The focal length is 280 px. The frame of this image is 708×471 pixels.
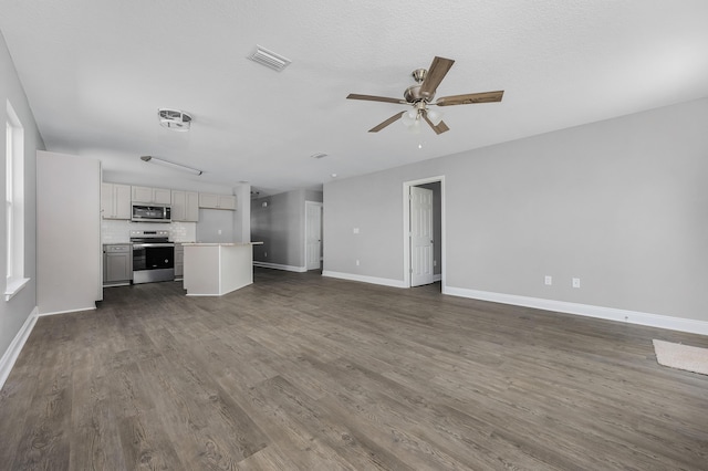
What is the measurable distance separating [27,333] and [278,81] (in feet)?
12.2

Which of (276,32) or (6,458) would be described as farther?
(276,32)

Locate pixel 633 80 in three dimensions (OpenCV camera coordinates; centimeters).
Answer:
(266, -148, 269)

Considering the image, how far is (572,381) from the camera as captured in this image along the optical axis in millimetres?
2064

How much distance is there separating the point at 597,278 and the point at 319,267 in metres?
6.98

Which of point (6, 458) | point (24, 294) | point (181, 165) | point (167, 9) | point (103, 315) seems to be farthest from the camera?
point (181, 165)

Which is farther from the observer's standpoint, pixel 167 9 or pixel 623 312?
pixel 623 312

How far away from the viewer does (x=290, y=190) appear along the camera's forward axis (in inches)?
346

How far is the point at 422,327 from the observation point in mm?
3303

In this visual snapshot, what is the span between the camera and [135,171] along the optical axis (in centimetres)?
630

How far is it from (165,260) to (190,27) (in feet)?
20.0

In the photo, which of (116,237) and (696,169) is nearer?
(696,169)

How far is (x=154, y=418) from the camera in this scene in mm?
1624

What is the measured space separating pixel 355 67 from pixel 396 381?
2572mm

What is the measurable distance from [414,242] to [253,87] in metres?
4.20

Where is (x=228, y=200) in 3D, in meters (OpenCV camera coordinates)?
(-3.59, -1.00, 8.06)

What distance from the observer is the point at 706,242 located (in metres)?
3.04

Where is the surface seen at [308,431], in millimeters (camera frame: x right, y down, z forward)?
(-248, 1061, 1524)

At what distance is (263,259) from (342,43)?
870cm

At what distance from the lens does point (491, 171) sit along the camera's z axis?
4.59m

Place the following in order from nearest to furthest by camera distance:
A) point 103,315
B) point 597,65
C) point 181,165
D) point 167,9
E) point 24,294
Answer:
point 167,9 < point 597,65 < point 24,294 < point 103,315 < point 181,165

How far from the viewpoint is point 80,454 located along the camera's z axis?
1350 mm

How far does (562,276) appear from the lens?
3922 millimetres
